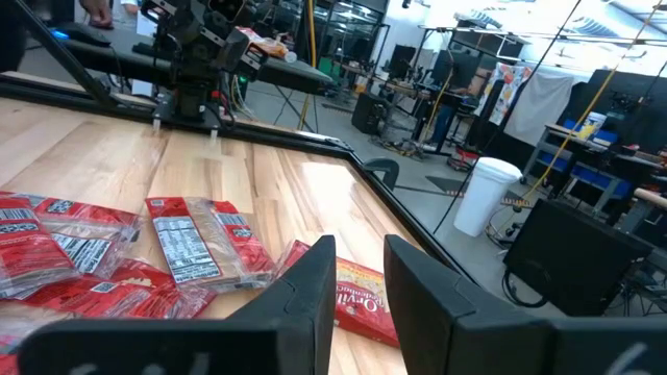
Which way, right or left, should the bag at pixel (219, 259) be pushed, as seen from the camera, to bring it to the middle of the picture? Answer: right
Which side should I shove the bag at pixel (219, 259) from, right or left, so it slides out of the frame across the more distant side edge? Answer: left
